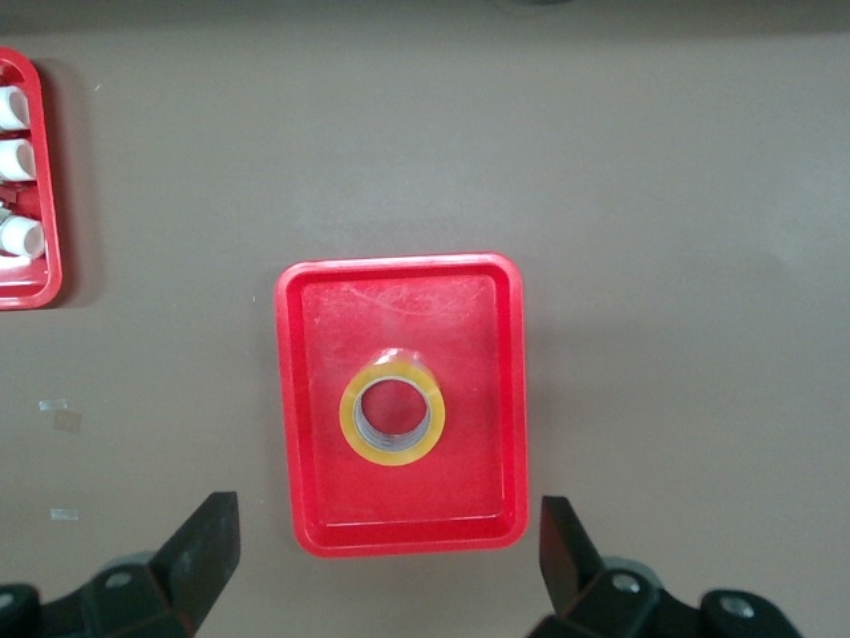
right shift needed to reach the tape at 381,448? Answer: no
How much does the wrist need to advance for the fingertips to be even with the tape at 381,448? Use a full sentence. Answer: Along where the gripper points, the separation between its tips and the tape at 381,448 is 37.1 centimeters.
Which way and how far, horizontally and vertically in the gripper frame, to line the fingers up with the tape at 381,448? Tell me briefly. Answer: Go 3.5 centimeters left and 11.9 centimeters down.
